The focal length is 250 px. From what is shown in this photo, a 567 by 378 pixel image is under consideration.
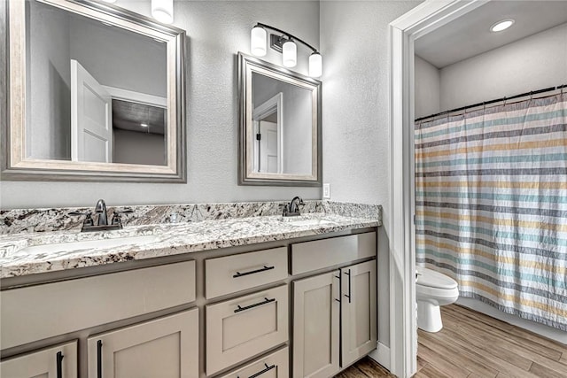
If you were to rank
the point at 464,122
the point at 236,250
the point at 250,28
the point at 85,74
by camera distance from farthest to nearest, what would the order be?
1. the point at 464,122
2. the point at 250,28
3. the point at 85,74
4. the point at 236,250

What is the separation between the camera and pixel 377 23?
5.20ft

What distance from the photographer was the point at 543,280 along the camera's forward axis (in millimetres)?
1789

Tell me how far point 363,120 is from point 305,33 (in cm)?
92

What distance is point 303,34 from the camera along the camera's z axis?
1.97 m

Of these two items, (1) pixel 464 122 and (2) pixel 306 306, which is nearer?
(2) pixel 306 306

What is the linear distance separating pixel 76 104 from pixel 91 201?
47 cm

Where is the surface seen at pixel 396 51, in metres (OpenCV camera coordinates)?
(0.66, -0.81, 1.46)

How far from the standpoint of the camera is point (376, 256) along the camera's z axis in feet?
5.18

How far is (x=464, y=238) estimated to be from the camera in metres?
2.22

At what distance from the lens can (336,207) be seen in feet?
6.10

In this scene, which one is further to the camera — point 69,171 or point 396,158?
point 396,158

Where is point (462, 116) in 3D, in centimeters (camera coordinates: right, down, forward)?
(160, -65, 223)

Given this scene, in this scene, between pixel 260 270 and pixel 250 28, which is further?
pixel 250 28

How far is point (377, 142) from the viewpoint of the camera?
1.58 metres

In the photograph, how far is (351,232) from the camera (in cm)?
143

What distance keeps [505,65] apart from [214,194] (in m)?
2.79

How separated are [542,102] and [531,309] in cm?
152

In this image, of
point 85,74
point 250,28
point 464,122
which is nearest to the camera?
point 85,74

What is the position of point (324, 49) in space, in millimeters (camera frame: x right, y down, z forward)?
(333, -1133, 2014)

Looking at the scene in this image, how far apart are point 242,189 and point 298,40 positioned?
115 centimetres

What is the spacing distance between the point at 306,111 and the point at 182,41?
0.98 m

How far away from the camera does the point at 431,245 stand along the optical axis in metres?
2.49
